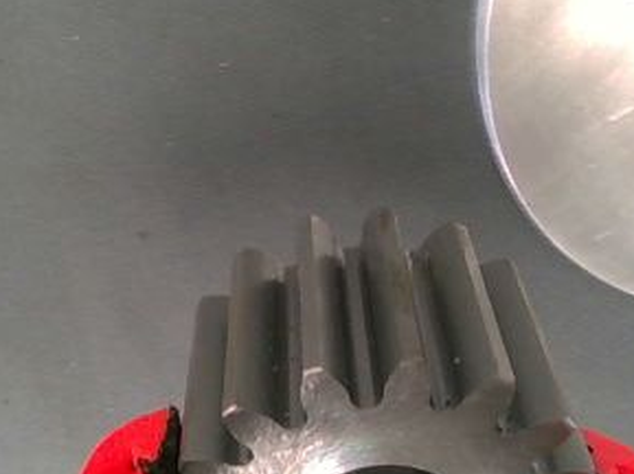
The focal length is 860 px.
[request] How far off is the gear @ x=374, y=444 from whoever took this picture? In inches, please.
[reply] 3.2
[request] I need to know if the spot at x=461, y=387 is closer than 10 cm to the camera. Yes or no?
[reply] yes
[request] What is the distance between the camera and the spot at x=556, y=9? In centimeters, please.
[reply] 15.3
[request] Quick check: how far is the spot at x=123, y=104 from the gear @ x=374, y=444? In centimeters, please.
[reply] 10.1
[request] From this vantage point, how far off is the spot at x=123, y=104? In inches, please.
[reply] 6.4
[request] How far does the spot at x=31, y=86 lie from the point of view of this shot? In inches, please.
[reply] 6.2
